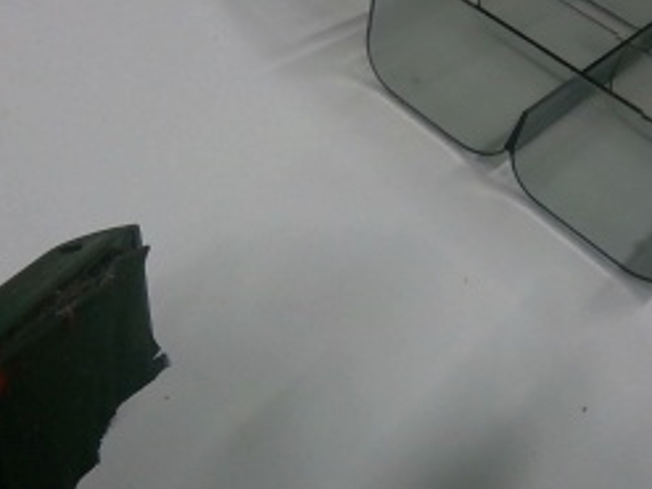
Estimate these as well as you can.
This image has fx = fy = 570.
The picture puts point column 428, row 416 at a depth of 0.127 m.
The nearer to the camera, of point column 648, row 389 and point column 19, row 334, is point column 19, row 334.
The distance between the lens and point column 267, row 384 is 0.128 m.
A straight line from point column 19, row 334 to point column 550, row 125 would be 0.131 m long.
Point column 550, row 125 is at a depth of 0.147 m.
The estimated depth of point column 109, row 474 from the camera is 0.115 m.
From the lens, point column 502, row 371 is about 0.134 m away.
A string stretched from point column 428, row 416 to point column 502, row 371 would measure 0.022 m.
